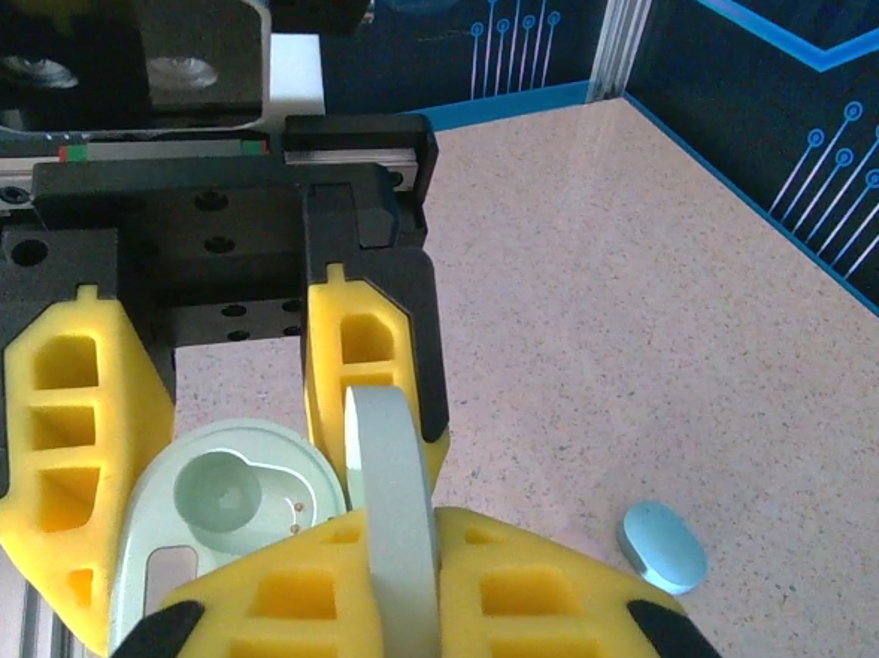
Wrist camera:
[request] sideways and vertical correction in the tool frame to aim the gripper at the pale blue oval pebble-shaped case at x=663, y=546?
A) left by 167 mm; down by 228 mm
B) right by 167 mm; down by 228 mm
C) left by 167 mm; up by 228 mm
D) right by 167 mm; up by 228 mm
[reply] B
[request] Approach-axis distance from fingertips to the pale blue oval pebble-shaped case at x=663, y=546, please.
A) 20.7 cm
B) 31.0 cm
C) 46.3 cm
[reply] A
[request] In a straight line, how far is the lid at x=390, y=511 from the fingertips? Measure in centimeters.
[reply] 2.3 cm
